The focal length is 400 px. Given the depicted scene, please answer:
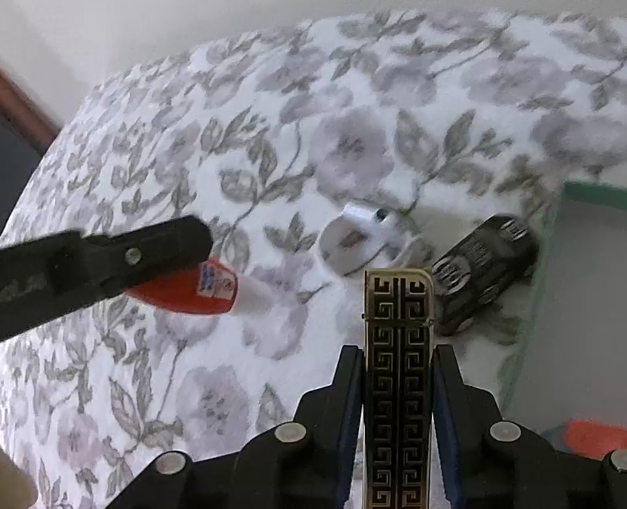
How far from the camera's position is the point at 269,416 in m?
0.213

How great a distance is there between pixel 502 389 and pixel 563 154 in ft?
0.469

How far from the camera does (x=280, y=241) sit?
0.266 meters

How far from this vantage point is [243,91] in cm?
38.2

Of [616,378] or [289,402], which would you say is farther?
[289,402]

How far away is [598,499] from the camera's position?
0.052 m

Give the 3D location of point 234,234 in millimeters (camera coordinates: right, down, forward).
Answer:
(-58, -14, 288)

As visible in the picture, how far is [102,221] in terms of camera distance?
403 millimetres

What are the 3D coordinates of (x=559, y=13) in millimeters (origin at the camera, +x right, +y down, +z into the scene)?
(202, -214, 251)

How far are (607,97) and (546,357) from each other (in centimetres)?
18.5

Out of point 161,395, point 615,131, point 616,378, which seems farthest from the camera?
point 161,395

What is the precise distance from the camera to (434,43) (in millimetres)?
293

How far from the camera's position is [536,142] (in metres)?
0.209

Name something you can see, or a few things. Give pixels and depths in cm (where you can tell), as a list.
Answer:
- white wristband (361, 237)
- orange toy (596, 441): 11.6 cm
- black toy car (482, 269): 17.0 cm
- blanket (319, 120): 28.8 cm
- bottle (183, 292): 14.8 cm

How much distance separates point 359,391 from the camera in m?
0.102

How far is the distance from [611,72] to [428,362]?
260mm

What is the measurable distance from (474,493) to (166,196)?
353mm

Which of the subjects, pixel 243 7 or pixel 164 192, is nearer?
pixel 164 192
